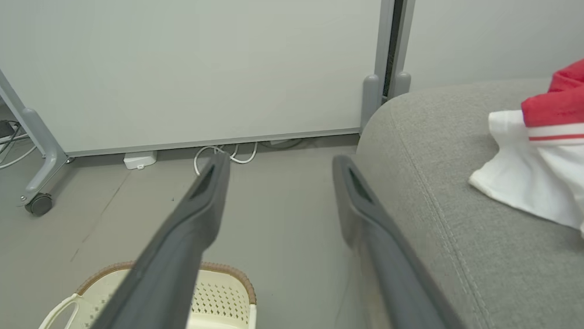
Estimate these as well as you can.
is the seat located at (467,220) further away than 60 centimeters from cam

No

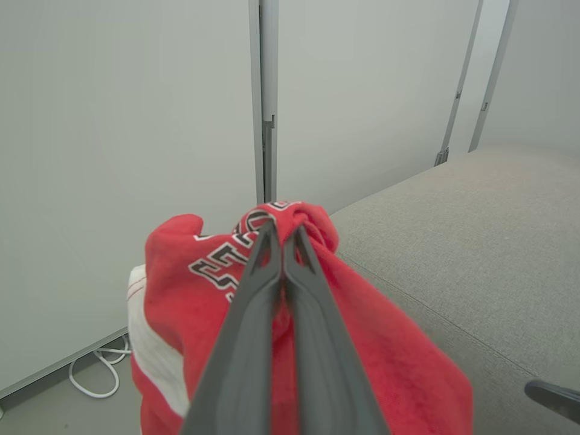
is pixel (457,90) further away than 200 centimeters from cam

No

